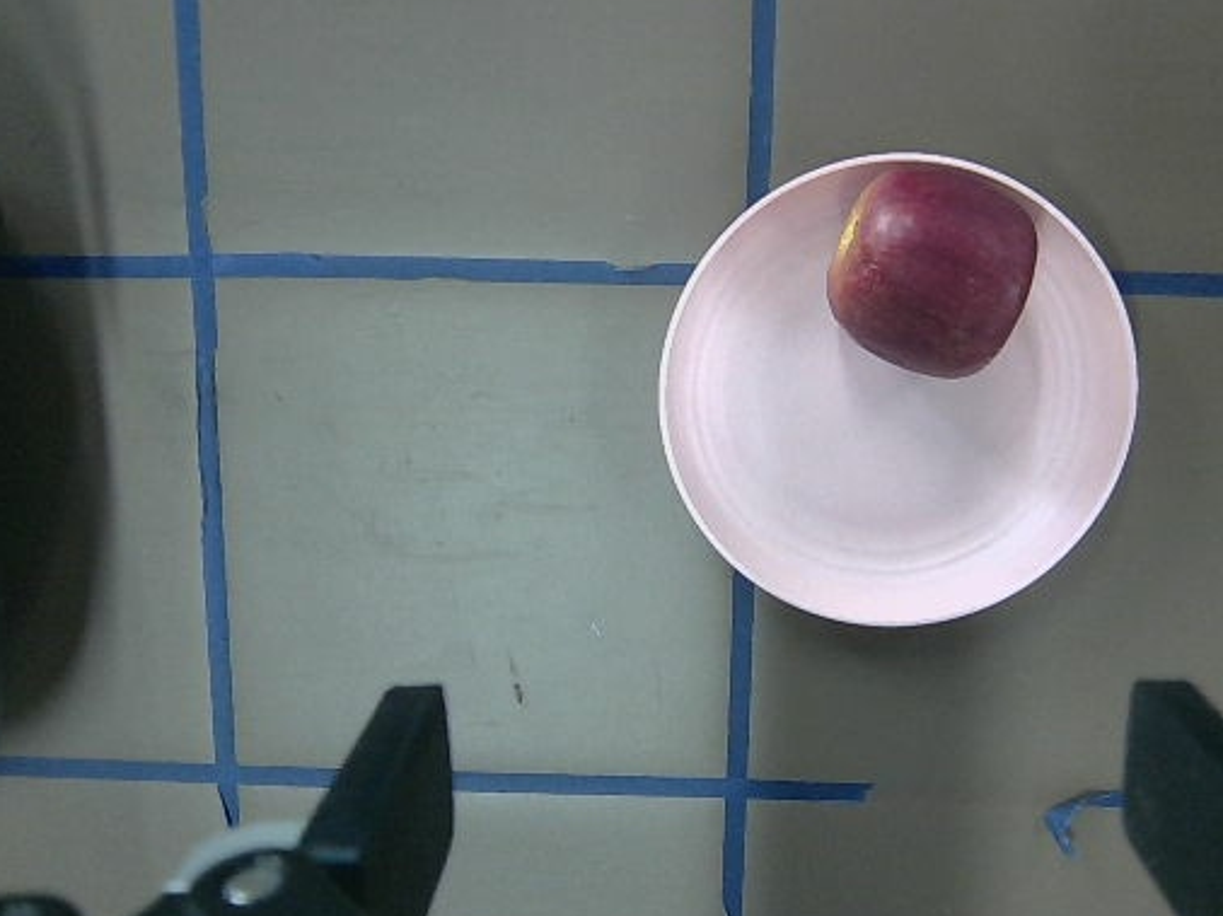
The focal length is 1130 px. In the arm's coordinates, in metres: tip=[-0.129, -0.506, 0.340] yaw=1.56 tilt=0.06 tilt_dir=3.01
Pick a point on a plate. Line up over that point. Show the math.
Plate: pixel (880, 494)
Where the gripper would land: (743, 417)
Gap right in the image ≈ 0.059 m
Gap up in the image ≈ -0.034 m
Image right, in the arm's axes = (cos(yaw), sin(yaw)) = (cos(1.56), sin(1.56)) = (0.011, 1.000)
Image up, in the arm's axes = (-sin(yaw), cos(yaw)) = (-1.000, 0.011)
Move = gap right × image right + gap up × image up = 0.059 × (0.011, 1.000) + (-0.034) × (-1.000, 0.011) = (0.035, 0.059) m
New position = tip + move = (-0.129, -0.506) + (0.035, 0.059) = (-0.094, -0.447) m
Length of the move = √(0.035² + 0.059²) = 0.069 m
Lined up before moving (within 0.02 m)? 0.069 ≥ 0.02, so no
